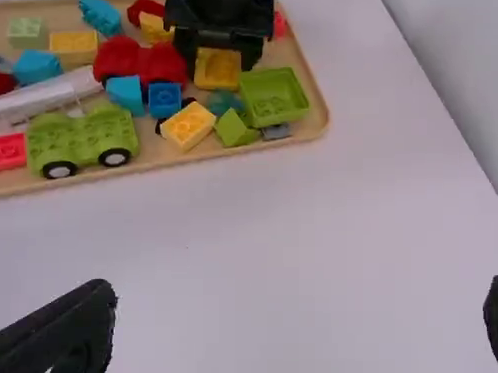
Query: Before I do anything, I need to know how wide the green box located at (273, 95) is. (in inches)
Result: 2.6 in
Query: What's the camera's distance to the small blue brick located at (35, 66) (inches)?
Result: 15.6 in
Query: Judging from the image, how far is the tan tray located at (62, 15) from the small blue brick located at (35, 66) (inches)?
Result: 4.8 in
